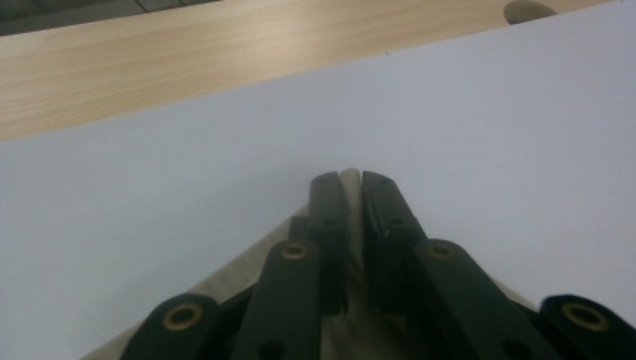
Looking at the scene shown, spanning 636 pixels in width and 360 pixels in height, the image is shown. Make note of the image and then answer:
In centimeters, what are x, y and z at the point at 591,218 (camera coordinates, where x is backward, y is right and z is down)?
(-14.7, 12.5, 1.7)

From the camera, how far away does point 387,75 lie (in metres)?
0.177

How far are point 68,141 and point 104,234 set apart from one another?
49 millimetres

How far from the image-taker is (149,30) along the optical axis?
0.209 metres

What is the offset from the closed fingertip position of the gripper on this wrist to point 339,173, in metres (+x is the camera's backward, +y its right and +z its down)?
(-0.033, 0.000, -0.011)

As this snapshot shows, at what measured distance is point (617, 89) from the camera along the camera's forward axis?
190 mm

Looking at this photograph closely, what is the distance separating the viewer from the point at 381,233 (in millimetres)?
77

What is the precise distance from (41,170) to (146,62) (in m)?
0.093

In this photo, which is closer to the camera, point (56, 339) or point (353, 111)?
point (56, 339)

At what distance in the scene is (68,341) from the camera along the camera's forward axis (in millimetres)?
107

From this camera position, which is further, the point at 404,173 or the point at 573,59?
the point at 573,59

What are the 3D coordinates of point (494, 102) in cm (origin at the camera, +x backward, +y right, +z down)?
(-17.6, 9.6, -4.2)

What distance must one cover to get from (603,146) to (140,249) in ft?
0.741

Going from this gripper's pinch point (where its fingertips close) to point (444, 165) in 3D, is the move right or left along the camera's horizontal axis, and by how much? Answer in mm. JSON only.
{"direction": "right", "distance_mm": 50}

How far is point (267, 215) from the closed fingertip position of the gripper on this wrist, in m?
0.037

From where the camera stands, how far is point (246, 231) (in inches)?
5.12

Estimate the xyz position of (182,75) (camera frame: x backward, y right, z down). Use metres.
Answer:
(-0.194, -0.081, -0.063)

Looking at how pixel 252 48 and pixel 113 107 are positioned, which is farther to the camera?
pixel 252 48

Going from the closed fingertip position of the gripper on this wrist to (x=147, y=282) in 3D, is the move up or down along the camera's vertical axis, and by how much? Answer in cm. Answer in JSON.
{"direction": "down", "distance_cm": 3.0}

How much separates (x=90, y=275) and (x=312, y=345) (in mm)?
108

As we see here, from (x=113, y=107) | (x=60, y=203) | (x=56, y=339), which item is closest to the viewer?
(x=56, y=339)

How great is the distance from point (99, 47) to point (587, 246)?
280mm

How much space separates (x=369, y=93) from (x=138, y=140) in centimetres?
11.3

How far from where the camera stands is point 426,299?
0.063 meters

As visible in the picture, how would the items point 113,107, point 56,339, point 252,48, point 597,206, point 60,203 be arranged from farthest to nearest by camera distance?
1. point 252,48
2. point 113,107
3. point 597,206
4. point 60,203
5. point 56,339

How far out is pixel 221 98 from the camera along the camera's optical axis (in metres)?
0.160

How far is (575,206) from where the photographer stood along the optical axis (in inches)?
5.90
